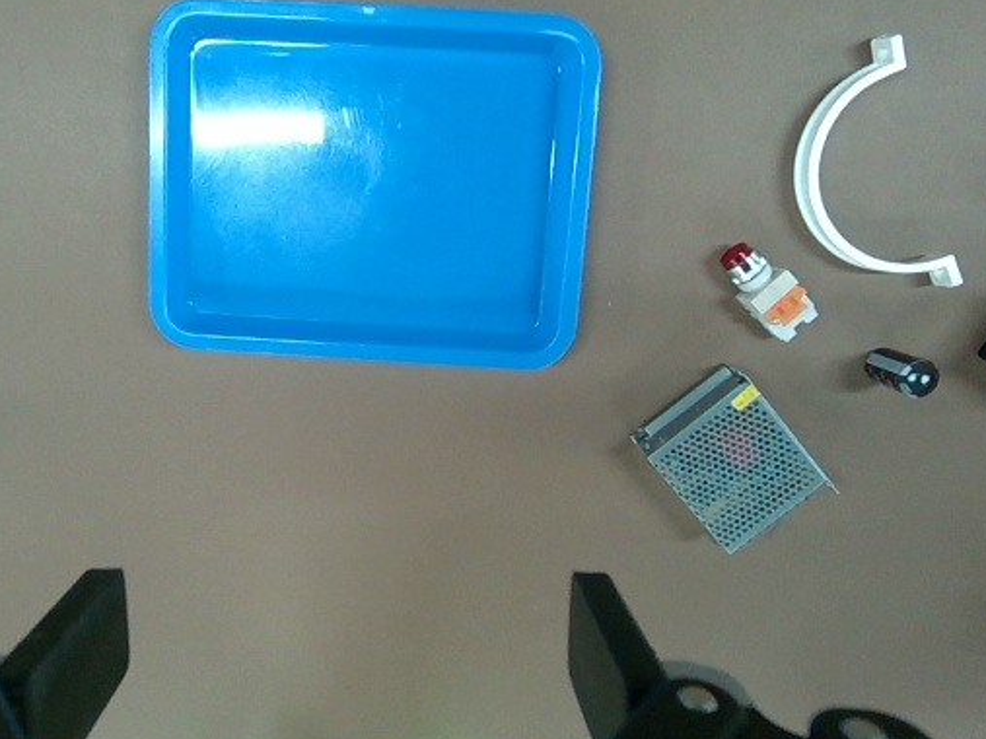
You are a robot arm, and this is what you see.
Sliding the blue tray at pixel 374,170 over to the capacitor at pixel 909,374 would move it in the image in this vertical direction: down.
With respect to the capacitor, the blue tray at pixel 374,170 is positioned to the left in the frame.
